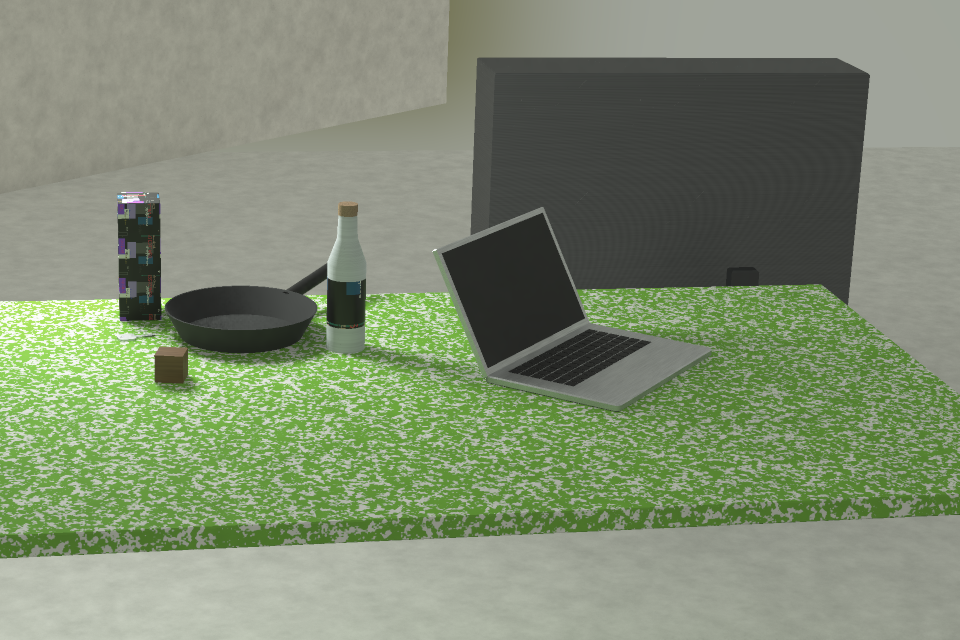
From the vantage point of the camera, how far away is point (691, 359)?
3126mm

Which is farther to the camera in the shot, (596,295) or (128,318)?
(596,295)

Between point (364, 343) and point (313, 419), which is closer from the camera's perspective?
point (313, 419)

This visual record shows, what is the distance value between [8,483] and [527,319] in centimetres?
90.7

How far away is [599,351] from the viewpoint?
314.6 cm

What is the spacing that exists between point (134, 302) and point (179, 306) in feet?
0.248

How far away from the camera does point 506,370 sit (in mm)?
3042

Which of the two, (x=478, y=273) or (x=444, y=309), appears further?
(x=444, y=309)

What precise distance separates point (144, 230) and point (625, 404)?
0.835 m

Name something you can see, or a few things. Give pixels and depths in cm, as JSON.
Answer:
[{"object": "pan", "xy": [245, 316], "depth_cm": 327.9}, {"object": "laptop", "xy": [548, 322], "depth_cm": 319.1}]

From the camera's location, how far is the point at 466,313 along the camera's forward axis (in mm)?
3019

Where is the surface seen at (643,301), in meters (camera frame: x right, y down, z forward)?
(0.280, -0.032, 3.459)

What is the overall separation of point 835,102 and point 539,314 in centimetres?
166.7

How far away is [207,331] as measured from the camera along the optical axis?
3086 millimetres

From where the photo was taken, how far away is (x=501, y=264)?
313.4 cm

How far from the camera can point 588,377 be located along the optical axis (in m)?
3.022

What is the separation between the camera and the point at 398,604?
397.5 cm

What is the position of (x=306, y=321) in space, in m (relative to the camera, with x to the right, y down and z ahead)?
(-0.270, 0.002, 3.145)
